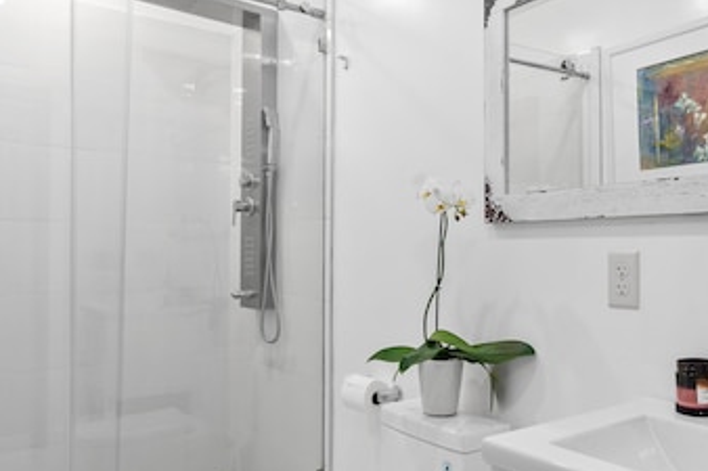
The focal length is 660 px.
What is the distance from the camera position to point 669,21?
1272 mm

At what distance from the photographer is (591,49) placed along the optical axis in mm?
1431

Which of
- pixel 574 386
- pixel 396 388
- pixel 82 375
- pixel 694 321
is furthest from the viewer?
pixel 82 375

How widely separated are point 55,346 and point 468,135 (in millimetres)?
1684

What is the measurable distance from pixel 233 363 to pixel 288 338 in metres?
0.21

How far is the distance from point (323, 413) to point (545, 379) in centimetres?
112

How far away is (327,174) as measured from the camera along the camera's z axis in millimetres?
2451

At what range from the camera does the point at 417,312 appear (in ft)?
6.39

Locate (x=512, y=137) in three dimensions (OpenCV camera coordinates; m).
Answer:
(0.40, -0.24, 1.62)

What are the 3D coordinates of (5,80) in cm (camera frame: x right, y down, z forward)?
(-116, -51, 244)

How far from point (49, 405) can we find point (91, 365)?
38cm

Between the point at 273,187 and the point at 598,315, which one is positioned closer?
the point at 598,315

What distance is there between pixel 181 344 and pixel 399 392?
0.90 m

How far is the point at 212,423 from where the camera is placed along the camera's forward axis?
240cm

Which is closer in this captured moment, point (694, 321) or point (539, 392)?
point (694, 321)

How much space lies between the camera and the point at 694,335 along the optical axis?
118 centimetres

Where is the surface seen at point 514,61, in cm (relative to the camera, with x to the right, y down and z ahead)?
(40, -42, 163)

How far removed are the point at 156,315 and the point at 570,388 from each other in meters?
1.47

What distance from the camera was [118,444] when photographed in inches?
88.2

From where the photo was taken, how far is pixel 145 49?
236 centimetres

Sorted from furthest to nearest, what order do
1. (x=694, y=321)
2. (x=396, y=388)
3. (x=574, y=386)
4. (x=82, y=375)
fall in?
(x=82, y=375) > (x=396, y=388) > (x=574, y=386) > (x=694, y=321)

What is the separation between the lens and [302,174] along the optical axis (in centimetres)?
252

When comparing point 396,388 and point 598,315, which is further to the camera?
point 396,388
